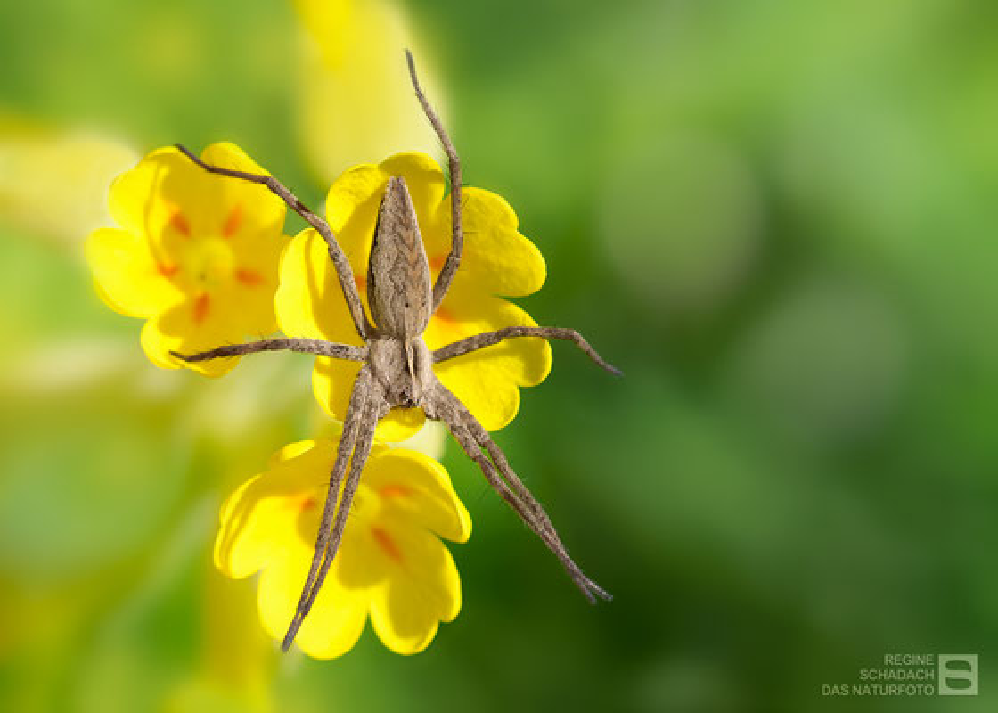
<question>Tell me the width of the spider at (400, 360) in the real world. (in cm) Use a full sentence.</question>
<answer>Measured across, the spider at (400, 360) comes to 2.1 cm.</answer>
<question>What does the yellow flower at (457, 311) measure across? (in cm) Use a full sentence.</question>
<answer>A grasp on the yellow flower at (457, 311) requires a jaw opening of about 1.4 cm.</answer>
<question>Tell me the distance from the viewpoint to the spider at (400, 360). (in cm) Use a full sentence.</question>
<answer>The spider at (400, 360) is at a depth of 8.0 cm.</answer>
